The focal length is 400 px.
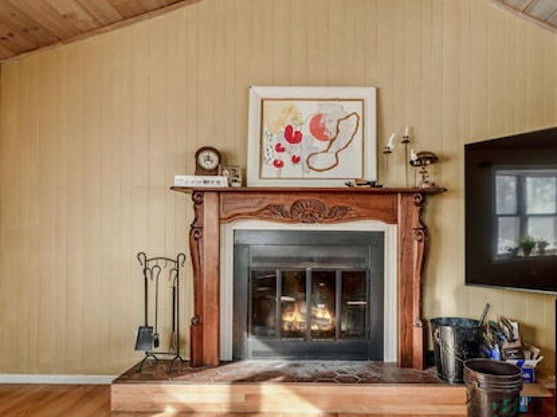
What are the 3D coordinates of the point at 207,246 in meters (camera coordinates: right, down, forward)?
(-0.49, 0.27, 2.87)

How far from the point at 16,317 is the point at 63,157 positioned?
1277 millimetres

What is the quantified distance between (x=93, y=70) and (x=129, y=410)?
2492 millimetres

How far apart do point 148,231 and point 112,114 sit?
3.08 ft

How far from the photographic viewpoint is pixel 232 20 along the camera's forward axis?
3145mm

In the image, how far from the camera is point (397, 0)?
9.96 feet

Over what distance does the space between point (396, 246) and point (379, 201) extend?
0.36m

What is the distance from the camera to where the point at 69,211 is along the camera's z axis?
3.20 meters

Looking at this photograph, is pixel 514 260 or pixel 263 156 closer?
pixel 514 260

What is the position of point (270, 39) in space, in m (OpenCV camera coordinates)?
(-0.05, -1.30, 3.11)

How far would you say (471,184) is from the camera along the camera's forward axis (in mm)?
2601

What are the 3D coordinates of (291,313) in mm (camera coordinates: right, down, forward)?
(114, 804, 2992)

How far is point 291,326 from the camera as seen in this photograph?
2982 mm

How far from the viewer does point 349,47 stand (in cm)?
306

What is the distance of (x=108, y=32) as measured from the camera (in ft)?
10.6

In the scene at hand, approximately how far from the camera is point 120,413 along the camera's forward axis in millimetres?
2585

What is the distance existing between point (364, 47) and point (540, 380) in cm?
279

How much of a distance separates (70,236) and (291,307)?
1788 mm

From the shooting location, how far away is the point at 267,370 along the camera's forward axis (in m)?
2.75

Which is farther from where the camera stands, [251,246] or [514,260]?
[251,246]

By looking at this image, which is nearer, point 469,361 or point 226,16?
point 469,361
